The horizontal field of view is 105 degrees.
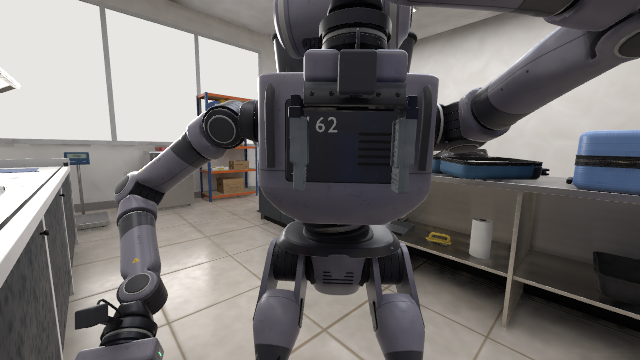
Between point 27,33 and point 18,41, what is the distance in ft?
0.454

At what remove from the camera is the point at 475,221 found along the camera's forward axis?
60.78 inches

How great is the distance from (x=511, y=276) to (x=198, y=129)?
1626 mm

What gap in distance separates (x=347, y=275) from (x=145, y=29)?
4.811 metres

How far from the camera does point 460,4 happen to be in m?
0.235

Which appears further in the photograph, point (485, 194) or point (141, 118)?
point (141, 118)

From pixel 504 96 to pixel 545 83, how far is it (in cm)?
5.6

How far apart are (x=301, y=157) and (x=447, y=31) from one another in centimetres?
582.6

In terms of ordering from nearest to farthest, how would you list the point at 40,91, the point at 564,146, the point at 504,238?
the point at 504,238, the point at 40,91, the point at 564,146

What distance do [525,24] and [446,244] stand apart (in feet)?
14.217

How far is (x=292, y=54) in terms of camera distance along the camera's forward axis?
0.489 meters

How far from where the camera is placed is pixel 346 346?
1217mm

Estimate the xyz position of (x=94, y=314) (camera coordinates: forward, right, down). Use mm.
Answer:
(308, -279, 167)

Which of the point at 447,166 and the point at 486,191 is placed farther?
the point at 486,191

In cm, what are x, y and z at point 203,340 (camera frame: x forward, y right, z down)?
(123.9, -58.1, 80.0)

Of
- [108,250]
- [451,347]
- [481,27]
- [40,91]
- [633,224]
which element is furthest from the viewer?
[481,27]

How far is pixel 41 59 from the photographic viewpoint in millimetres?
3082

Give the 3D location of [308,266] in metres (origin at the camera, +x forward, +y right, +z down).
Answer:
(0.690, -0.032, 0.240)

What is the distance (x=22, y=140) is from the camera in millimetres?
3038

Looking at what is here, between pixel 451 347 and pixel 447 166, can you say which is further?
pixel 447 166

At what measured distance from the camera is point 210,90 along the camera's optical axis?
446.2cm

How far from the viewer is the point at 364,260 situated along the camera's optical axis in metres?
0.679

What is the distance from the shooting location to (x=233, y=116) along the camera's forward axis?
500mm
